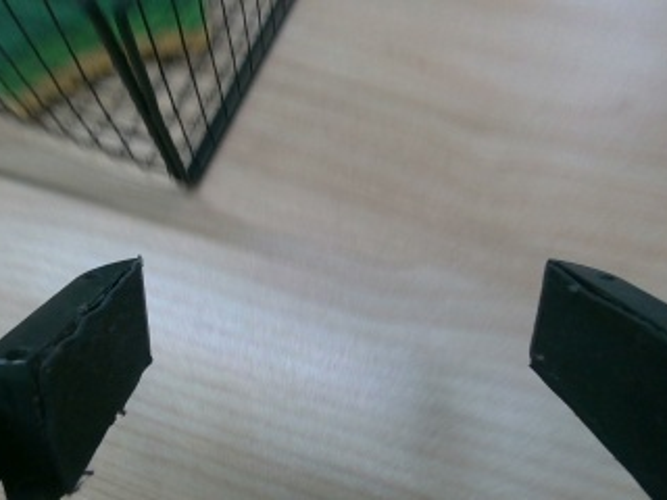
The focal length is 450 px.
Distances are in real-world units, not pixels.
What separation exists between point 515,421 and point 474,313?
0.033m

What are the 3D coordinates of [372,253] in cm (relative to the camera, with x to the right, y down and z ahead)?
(1.3, 0.1, 15.6)

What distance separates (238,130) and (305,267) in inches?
2.50

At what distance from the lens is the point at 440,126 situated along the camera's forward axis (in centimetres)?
17.8

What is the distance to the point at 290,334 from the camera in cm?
14.3

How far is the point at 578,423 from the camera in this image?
13.6cm

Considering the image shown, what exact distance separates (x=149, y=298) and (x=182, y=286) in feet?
0.038

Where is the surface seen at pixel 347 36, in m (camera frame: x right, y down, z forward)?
(0.006, -0.093, 0.198)

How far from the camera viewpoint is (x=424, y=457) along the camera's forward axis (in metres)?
0.131

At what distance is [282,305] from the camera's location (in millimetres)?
147

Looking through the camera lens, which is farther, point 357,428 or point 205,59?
point 205,59

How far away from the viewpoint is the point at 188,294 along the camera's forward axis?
0.484 ft

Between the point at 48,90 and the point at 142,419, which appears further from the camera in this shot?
the point at 48,90

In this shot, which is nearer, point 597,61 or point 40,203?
point 40,203

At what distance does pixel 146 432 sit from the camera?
130mm

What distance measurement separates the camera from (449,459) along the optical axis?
13.1cm

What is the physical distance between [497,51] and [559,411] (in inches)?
5.67
